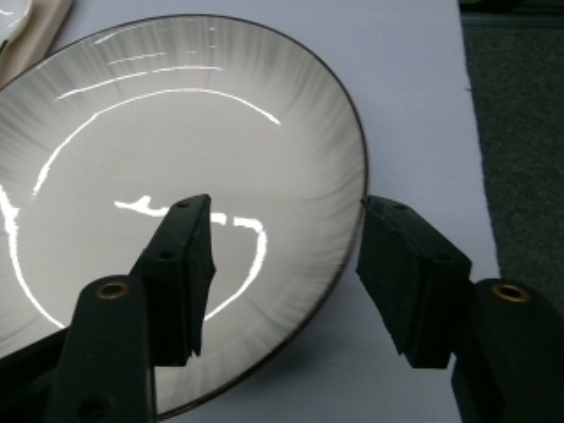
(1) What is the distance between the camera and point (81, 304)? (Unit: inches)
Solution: Approx. 2.5 inches
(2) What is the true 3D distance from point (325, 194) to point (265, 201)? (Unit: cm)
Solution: Approx. 2.7 centimeters
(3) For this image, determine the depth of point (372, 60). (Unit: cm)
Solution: Approx. 20.8 centimeters
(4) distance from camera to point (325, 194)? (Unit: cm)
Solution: Approx. 15.1 centimeters
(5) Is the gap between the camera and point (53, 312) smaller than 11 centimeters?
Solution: No
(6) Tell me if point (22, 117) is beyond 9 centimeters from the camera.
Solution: Yes
